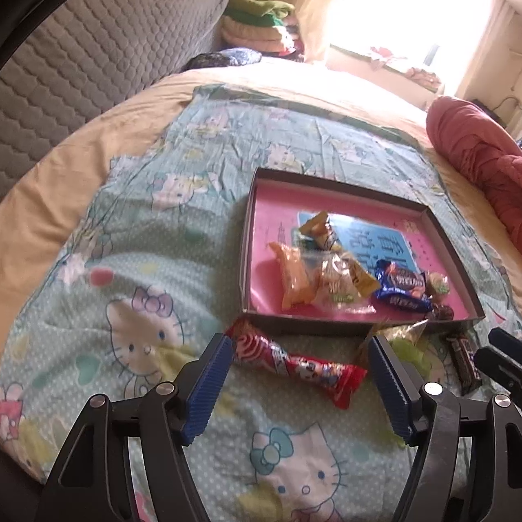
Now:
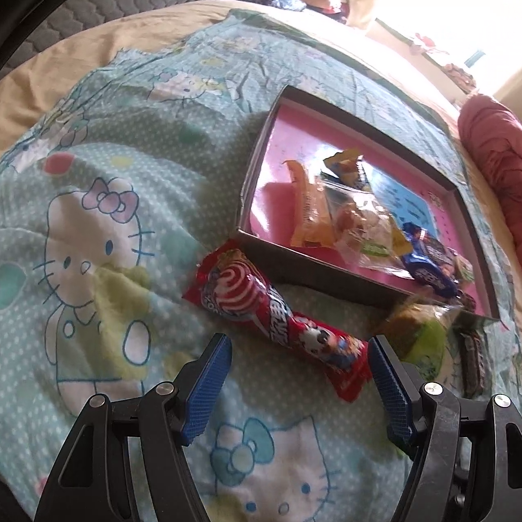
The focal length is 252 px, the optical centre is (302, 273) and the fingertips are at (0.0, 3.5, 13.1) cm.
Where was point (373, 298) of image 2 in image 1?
[354, 331]
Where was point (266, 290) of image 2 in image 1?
[268, 344]
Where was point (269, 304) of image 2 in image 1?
[271, 353]
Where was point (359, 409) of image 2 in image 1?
[357, 414]
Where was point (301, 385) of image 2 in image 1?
[307, 402]
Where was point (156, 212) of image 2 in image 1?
[187, 306]
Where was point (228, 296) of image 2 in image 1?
[245, 352]
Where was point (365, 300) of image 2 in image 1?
[349, 333]
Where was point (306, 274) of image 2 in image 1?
[298, 326]
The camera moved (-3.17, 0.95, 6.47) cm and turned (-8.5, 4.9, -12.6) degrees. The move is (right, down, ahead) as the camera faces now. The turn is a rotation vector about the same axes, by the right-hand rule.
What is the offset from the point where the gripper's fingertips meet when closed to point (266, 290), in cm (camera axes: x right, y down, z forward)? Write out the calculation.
Same point in image 1: (268, 344)
Lens distortion: small
With the camera's turn undone = (268, 344) rotated by (8.5, -4.9, 12.6) degrees = (237, 295)
Disparity in x = 237 - 266 = -29 px
Pixels from centre = 237 - 302 = -65 px
Depth = (focal length * move right - pixels from centre * move ahead) / disparity = (252 * (-3.17) - (-65) * 6.47) / (-29) = (-798.84 - (-420.55)) / (-29) = -378.29 / (-29) = 13.0 cm
Right of the camera = (x - centre x) * depth / focal length = (266 - 302) * 13.0 / 252 = -1.9 cm
Down from the camera = (y - centre y) * depth / focal length = (290 - 273) * 13.0 / 252 = 0.9 cm
Offset = (right, down, depth) - fingertips = (-1.9, 0.9, 13.0) - (0.0, 3.5, 13.1) = (-1.9, -2.6, -0.1) cm
Between the fingers? no
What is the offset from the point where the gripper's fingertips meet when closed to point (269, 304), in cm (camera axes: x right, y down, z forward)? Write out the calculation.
Same point in image 1: (271, 353)
Lens distortion: small
With the camera's turn undone = (271, 353) rotated by (8.5, -4.9, 12.6) degrees = (238, 304)
Disparity in x = 238 - 269 = -31 px
Pixels from centre = 238 - 302 = -64 px
Depth = (focal length * move right - pixels from centre * move ahead) / disparity = (252 * (-3.17) - (-64) * 6.47) / (-31) = (-798.84 - (-414.08)) / (-31) = -384.76 / (-31) = 12.4 cm
Right of the camera = (x - centre x) * depth / focal length = (269 - 302) * 12.4 / 252 = -1.6 cm
Down from the camera = (y - centre y) * depth / focal length = (304 - 273) * 12.4 / 252 = 1.5 cm
Offset = (right, down, depth) - fingertips = (-1.6, 1.5, 12.4) - (0.0, 3.5, 13.1) = (-1.6, -2.0, -0.7) cm
Between the fingers? no
